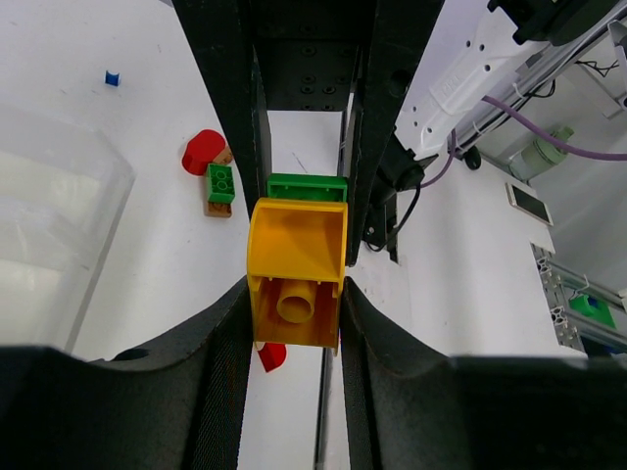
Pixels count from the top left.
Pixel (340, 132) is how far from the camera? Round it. roughly 29 inches
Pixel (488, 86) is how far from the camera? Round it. roughly 17 inches
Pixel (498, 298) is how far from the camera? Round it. roughly 29 inches
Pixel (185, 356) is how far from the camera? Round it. roughly 3 inches
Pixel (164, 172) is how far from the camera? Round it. roughly 19 inches
